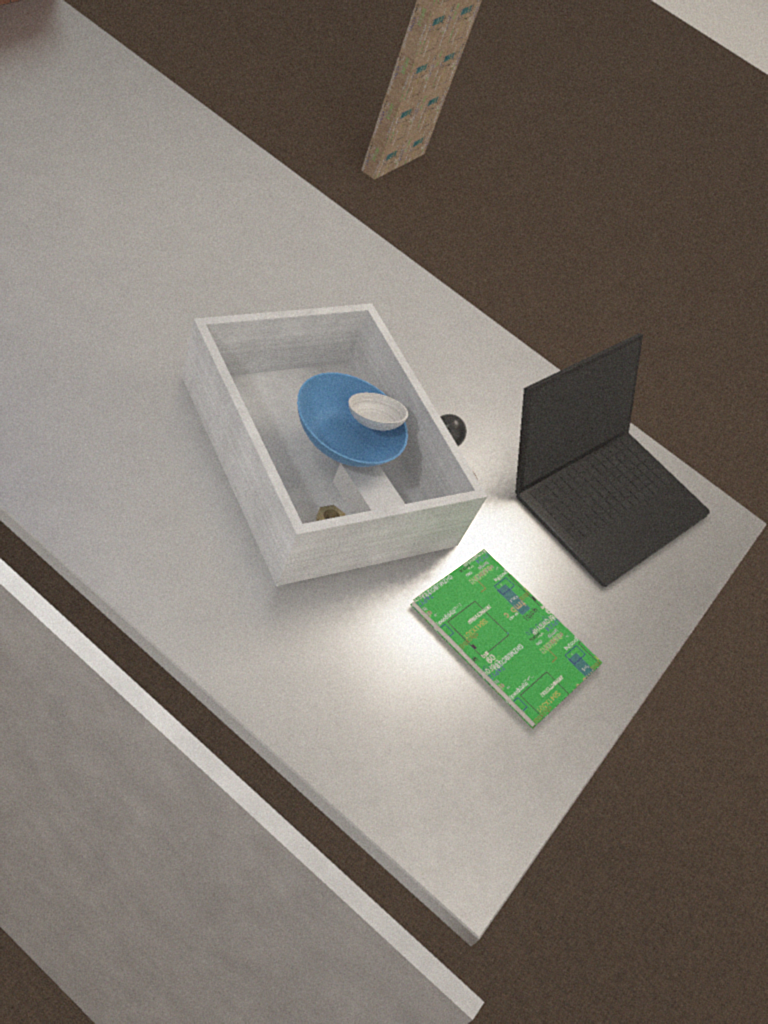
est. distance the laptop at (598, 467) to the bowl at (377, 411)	0.41 m
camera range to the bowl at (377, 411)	1.61 m
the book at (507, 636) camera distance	1.50 m
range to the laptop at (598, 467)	1.78 m
